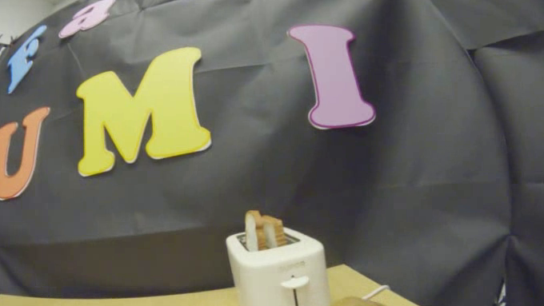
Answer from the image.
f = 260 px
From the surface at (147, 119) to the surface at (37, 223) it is 45.3 cm.
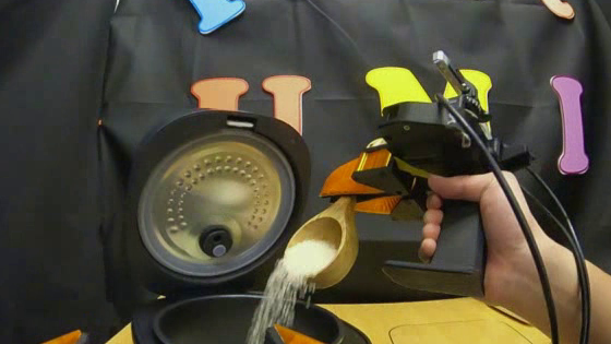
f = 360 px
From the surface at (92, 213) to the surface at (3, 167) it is 29.0 cm.
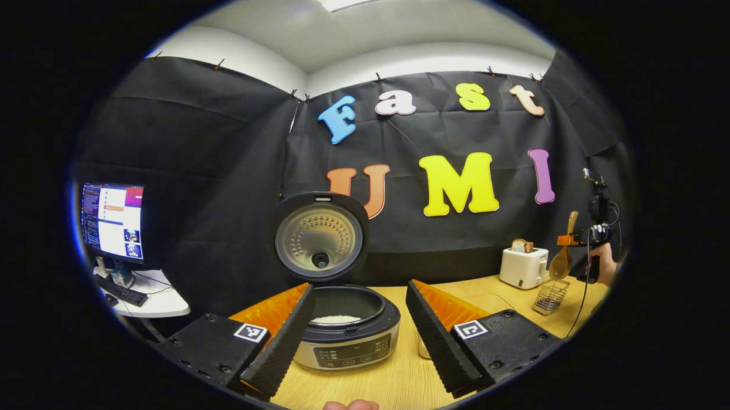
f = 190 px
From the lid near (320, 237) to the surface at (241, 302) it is 75.6 cm.
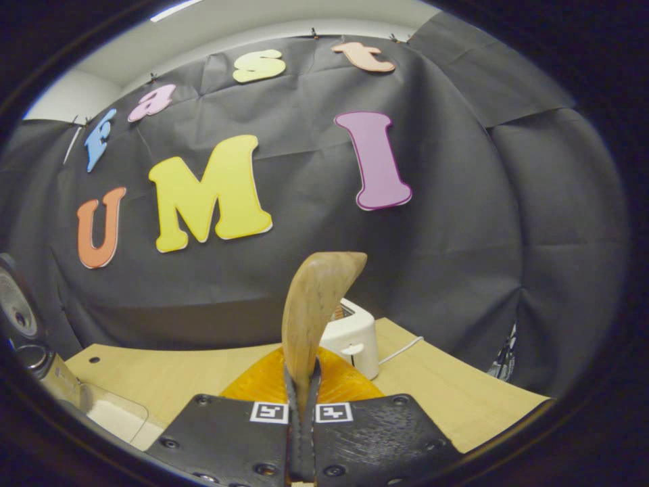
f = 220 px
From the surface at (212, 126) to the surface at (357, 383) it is 72.7 cm.
